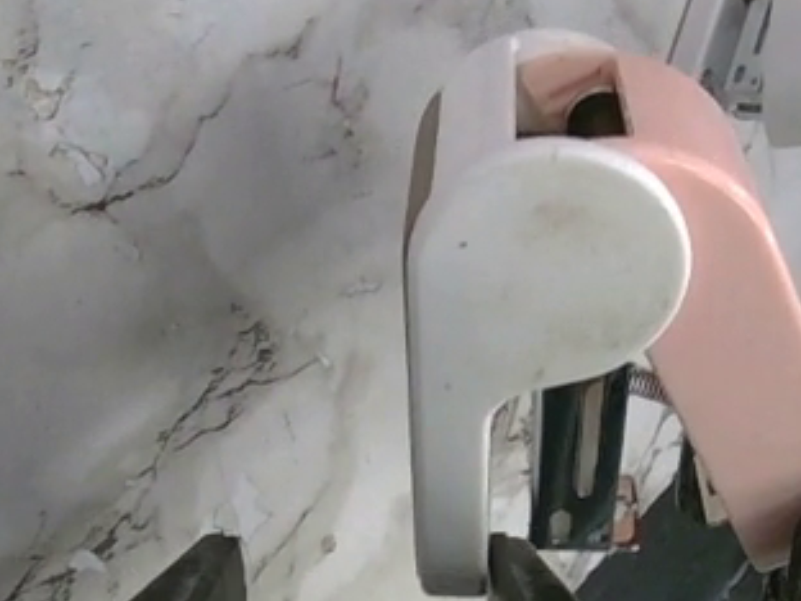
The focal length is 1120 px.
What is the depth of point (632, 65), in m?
0.11
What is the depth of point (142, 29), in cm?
15.3
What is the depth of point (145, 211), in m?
0.16
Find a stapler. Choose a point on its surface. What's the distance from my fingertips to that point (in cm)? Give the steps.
Where the fingertips would meet: at (361, 560), depth: about 14.9 cm
Stapler: at (599, 278), depth: about 10.1 cm
Forward = object depth - fingertip depth = 10.1 - 14.9 = -4.8 cm
Right of the fingertips: about 2.4 cm
Down from the fingertips: about -3.1 cm
Distance = sqrt(forward^2 + right^2 + down^2) = sqrt((-4.8)^2 + 2.4^2 + (-3.1)^2) = 6.2 cm
